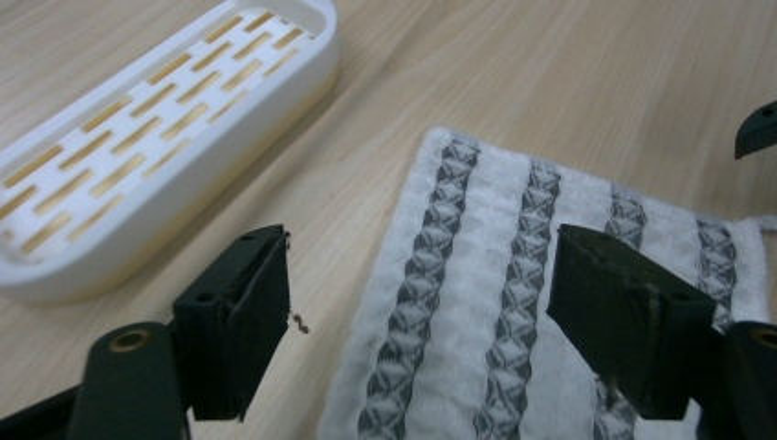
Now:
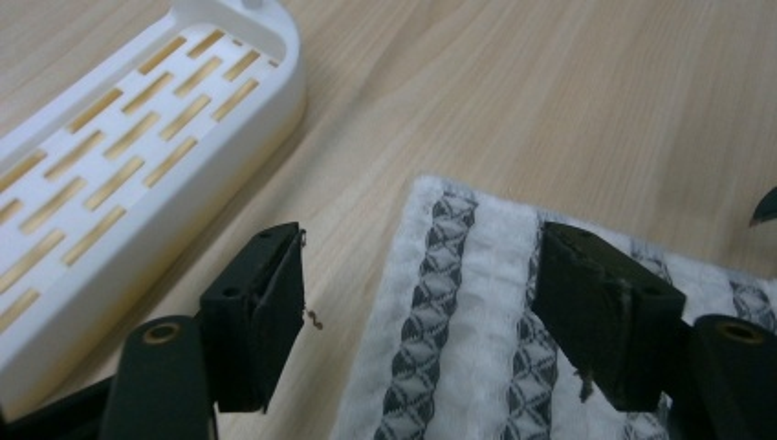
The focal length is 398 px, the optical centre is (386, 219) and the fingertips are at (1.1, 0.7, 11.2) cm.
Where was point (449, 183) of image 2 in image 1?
[456, 133]
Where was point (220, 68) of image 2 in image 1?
[271, 40]
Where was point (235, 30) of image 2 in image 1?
[282, 11]
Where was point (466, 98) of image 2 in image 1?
[474, 73]
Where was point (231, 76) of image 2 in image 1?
[279, 46]
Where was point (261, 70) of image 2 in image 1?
[302, 42]
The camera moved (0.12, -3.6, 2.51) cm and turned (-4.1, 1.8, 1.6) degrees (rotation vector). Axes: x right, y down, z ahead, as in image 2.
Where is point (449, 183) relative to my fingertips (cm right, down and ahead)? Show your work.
Same point in image 1: (456, 133)
Lens distortion: small
With the camera's turn undone = (456, 133) rotated by (4.1, -1.8, -1.6) degrees = (441, 101)
Parallax in y = 101 − 183 = -82 px
Pixels from centre = 101 − 219 = -118 px
Depth = (focal length × move down − pixels from centre × move ahead) ÷ parallax = (398 × (-3.6) − (-118) × 2.51) ÷ (-82) = (-1432.8 − (-296.18)) ÷ (-82) = -1136.62 ÷ (-82) = 13.9 cm
Right of the camera = (x − centre x) × depth ÷ focal length = (449 − 386) × 13.9 ÷ 398 = 2.2 cm
Down from the camera = (y − centre y) × depth ÷ focal length = (183 − 219) × 13.9 ÷ 398 = -1.3 cm
Offset = (right, down, depth) − fingertips = (2.2, -1.3, 13.9) − (1.1, 0.7, 11.2) = (1.1, -2.0, 2.7) cm
If I closed now, would that point be between the fingertips? no
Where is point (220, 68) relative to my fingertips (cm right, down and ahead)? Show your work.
Same point in image 1: (271, 40)
Lens distortion: small
With the camera's turn undone = (271, 40) rotated by (4.1, -1.8, -1.6) degrees = (247, 6)
Parallax in y = 6 − 68 = -62 px
Pixels from centre = 6 − 219 = -213 px
Depth = (focal length × move down − pixels from centre × move ahead) ÷ parallax = (398 × (-3.6) − (-213) × 2.51) ÷ (-62) = (-1432.8 − (-534.63)) ÷ (-62) = -898.17 ÷ (-62) = 14.5 cm
Right of the camera = (x − centre x) × depth ÷ focal length = (220 − 386) × 14.5 ÷ 398 = -6.0 cm
Down from the camera = (y − centre y) × depth ÷ focal length = (68 − 219) × 14.5 ÷ 398 = -5.5 cm
Offset = (right, down, depth) − fingertips = (-6.0, -5.5, 14.5) − (1.1, 0.7, 11.2) = (-7.1, -6.2, 3.3) cm
If I closed now, would that point be between the fingertips? no
